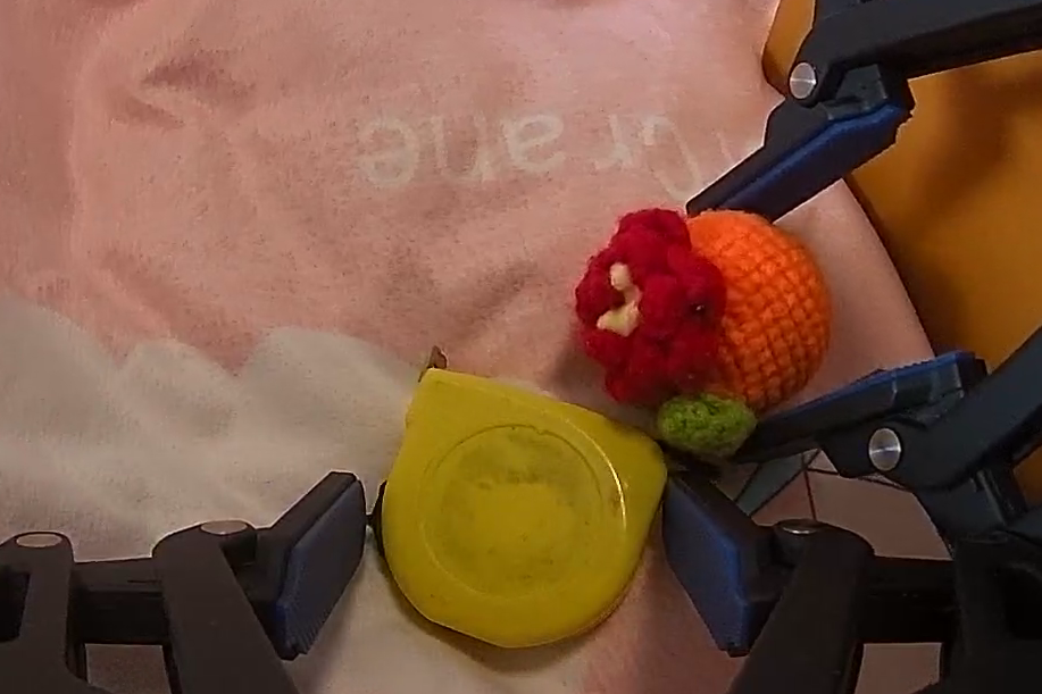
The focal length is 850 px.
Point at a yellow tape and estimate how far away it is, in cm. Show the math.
Location: (519, 528)
Edges: (387, 476), (640, 561)
Span in pixels = sqrt((640 - 387)**2 + (561 - 476)**2) = 267 px
True span ~ 4.8 cm
Depth = focal length * true span / span in pixels = 850 * 4.8 / 267 = 15.3 cm
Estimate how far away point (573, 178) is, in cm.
19.3
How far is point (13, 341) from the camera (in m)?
0.139
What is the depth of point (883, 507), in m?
0.172
